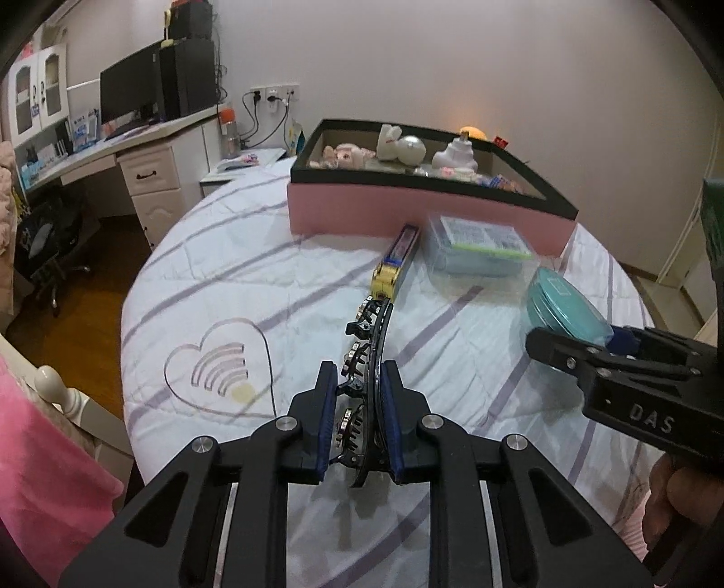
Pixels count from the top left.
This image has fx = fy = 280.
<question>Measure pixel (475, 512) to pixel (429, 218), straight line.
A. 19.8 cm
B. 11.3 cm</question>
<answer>A</answer>
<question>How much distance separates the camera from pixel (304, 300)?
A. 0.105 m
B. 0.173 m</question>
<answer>B</answer>
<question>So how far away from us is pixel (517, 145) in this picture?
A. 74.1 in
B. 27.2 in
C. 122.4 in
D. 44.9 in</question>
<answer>D</answer>
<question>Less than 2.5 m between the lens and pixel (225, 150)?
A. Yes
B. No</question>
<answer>A</answer>
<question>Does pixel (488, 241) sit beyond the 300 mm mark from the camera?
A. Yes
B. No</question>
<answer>B</answer>
